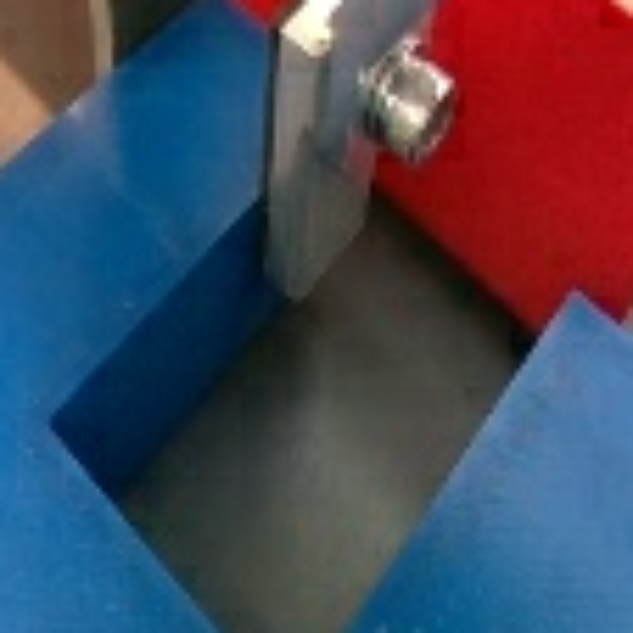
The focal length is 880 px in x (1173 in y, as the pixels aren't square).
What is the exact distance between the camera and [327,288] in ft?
0.548

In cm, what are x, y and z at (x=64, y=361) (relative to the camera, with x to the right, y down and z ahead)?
(-3.6, 0.5, 12.0)

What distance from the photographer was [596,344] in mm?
139

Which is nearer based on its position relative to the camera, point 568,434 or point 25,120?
point 568,434

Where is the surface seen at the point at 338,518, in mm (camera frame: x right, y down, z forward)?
(3, 25, 146)

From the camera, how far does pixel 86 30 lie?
0.609ft

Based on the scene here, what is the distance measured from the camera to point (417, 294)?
171 millimetres

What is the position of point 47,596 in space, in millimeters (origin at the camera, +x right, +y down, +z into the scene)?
(-33, 26, 105)

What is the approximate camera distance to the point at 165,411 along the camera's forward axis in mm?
145

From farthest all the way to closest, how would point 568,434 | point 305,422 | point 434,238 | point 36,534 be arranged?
1. point 434,238
2. point 305,422
3. point 568,434
4. point 36,534

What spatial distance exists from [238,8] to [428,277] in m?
0.053

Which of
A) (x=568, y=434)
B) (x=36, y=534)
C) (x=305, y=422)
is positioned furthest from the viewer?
(x=305, y=422)

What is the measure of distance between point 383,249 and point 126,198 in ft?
0.189

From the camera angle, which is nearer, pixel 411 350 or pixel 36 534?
pixel 36 534

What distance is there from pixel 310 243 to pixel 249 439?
0.027 metres

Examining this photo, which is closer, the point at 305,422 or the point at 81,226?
the point at 81,226

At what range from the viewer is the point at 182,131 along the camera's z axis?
144 mm

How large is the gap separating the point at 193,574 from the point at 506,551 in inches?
1.87

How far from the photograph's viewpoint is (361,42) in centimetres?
12.4

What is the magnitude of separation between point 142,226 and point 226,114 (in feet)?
0.077

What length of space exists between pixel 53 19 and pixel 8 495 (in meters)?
0.102

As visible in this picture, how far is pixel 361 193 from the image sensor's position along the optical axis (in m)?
0.148

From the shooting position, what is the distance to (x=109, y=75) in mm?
148
